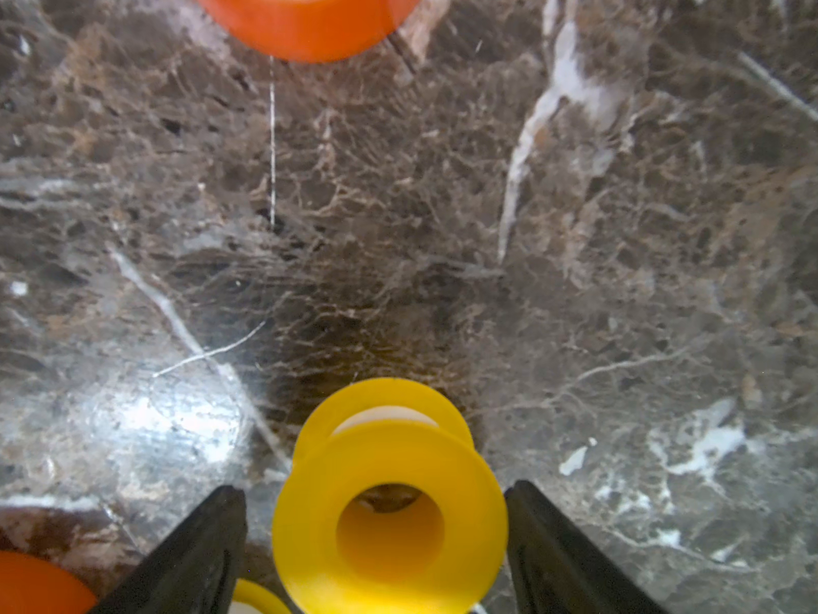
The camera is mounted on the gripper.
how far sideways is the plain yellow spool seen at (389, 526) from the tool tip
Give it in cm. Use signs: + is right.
+0.4

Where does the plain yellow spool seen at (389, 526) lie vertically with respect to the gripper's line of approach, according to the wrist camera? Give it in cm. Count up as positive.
-1.5

